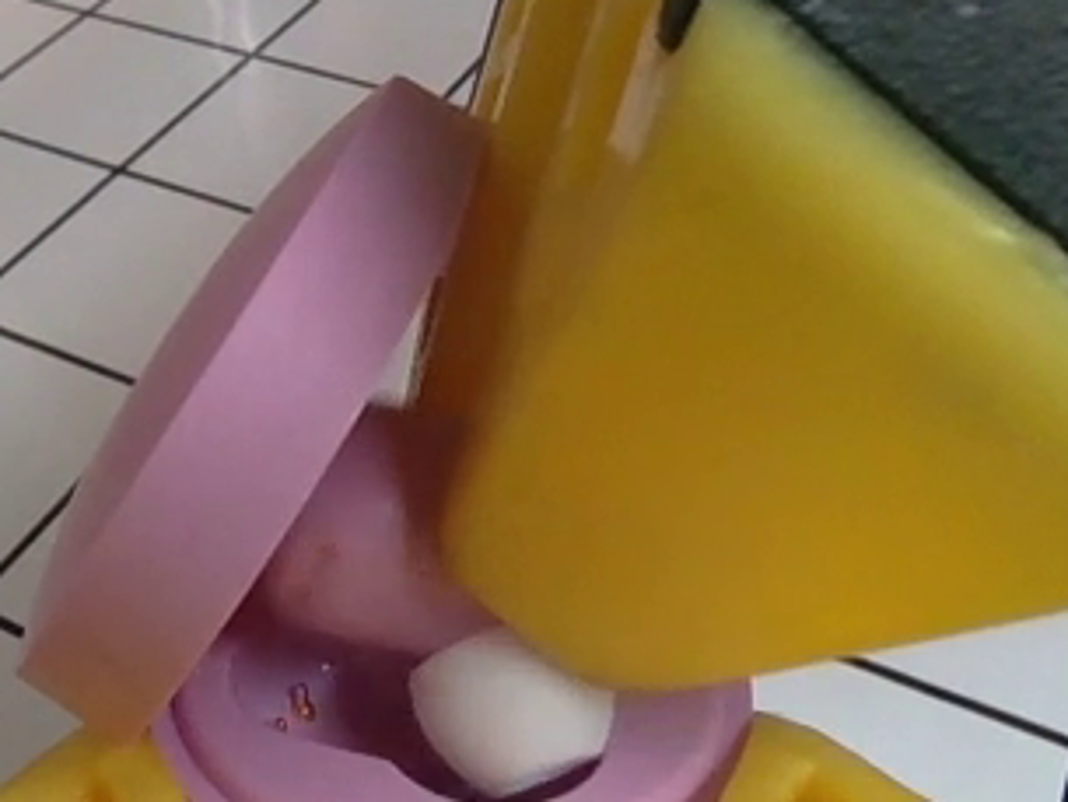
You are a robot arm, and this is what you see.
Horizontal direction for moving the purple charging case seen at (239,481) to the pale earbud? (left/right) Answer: right
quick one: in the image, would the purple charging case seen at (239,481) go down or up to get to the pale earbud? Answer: down
